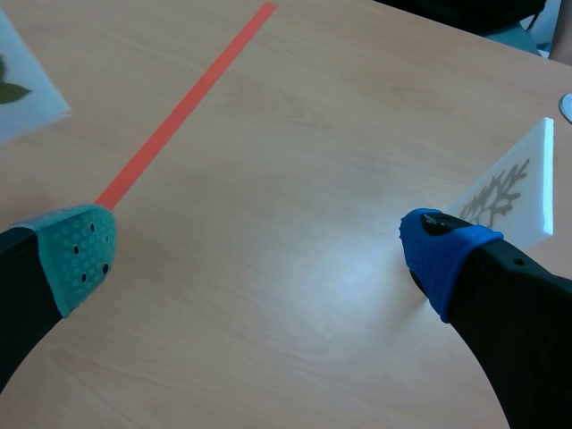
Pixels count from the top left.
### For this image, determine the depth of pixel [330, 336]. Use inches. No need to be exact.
~12 inches

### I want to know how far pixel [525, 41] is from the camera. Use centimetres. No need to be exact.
~76 centimetres

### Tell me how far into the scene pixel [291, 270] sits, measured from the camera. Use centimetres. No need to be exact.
~32 centimetres

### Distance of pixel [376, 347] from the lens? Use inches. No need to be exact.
~12 inches

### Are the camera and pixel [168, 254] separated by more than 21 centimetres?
yes

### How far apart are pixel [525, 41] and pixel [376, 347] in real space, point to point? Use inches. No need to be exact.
~32 inches

